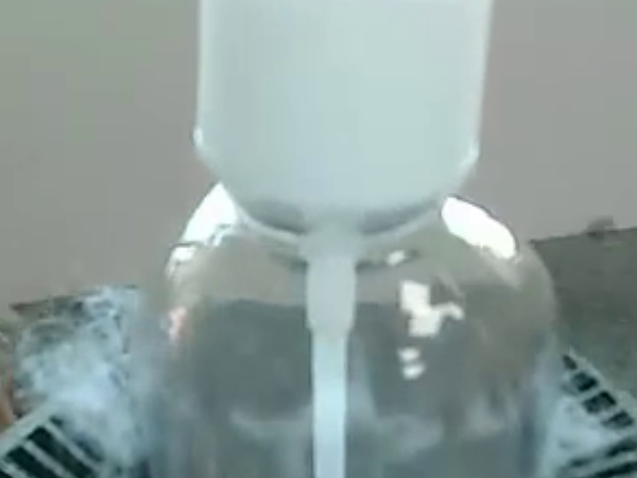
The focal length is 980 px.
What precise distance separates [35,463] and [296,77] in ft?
0.17

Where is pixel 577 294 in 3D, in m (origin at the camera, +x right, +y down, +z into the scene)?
(0.115, 0.025, 0.455)

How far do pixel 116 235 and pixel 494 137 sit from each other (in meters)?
0.19

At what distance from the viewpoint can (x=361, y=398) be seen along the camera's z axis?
97 millimetres

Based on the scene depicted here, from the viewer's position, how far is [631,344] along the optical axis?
0.42 m

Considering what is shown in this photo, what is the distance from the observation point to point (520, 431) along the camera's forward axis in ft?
0.34

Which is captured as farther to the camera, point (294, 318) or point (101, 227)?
point (101, 227)

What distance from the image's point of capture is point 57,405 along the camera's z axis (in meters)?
0.11

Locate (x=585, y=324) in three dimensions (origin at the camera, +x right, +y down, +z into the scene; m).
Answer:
(0.114, 0.037, 0.436)

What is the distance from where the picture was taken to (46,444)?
0.348ft

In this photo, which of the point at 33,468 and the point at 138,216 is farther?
the point at 138,216

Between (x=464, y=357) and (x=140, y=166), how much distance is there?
36.8 cm

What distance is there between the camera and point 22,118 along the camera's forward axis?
1.412ft

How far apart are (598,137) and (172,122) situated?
206 millimetres

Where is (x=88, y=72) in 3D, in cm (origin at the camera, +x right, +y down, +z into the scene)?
(-10.2, -7.4, 42.6)

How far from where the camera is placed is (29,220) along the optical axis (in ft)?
1.49

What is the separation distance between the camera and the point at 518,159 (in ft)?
1.60

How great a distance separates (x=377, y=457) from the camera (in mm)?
99

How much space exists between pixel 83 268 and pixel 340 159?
1.320 ft
